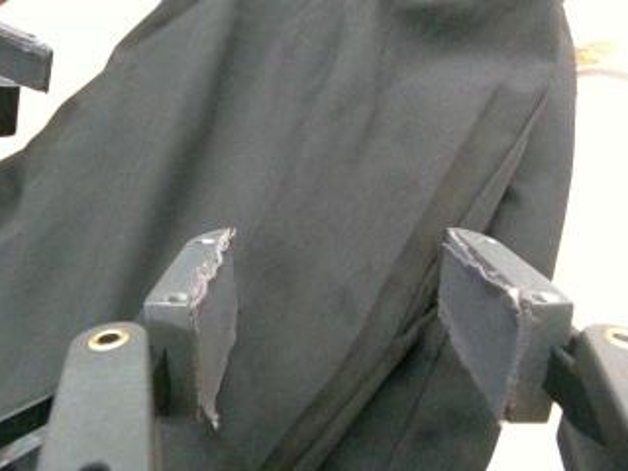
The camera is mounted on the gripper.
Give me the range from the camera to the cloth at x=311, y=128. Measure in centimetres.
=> 18.3
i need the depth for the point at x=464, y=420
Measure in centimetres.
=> 10.5
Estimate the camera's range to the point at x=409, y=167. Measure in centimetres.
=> 16.6
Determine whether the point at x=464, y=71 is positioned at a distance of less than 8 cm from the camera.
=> No.
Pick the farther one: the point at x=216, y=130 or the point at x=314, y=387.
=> point at x=216, y=130
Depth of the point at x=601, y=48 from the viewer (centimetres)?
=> 20.3
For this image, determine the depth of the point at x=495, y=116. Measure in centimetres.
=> 16.9
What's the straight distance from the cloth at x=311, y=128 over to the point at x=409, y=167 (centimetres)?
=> 4.6
